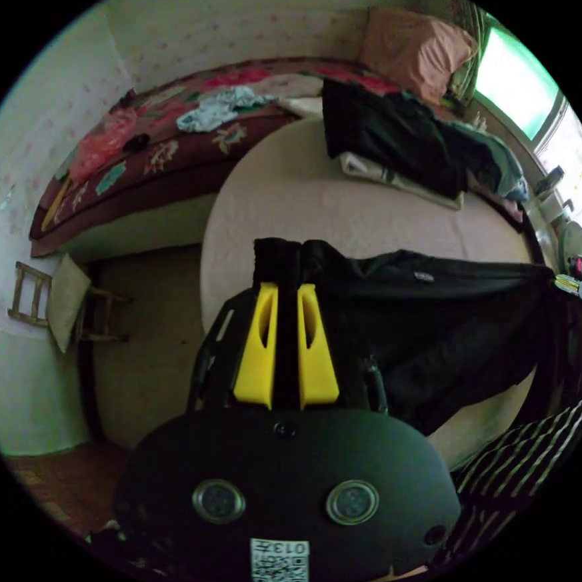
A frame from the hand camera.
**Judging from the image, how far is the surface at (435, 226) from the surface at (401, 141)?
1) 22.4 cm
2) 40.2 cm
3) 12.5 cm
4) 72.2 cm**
1)

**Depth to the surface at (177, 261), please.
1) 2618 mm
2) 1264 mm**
2)

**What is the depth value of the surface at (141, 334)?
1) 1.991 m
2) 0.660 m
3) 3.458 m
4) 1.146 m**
4)

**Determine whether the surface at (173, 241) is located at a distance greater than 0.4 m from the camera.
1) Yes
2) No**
1)

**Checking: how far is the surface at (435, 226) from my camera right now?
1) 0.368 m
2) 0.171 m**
1)

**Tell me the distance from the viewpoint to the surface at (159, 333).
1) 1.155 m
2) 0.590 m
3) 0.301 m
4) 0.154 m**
1)

